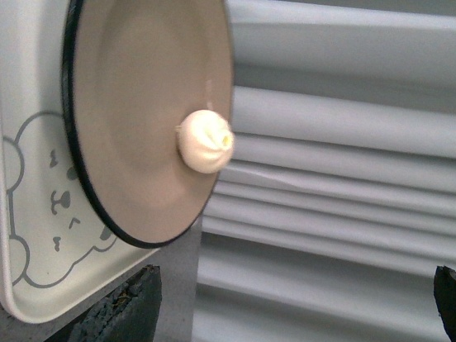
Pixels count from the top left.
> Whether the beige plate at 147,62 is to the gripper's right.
No.
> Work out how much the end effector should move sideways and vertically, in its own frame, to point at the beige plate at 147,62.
9.8 centimetres left, then 3.7 centimetres up.
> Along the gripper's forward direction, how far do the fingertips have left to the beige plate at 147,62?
19.4 centimetres.
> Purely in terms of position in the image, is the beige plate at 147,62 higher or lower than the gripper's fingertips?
Higher.
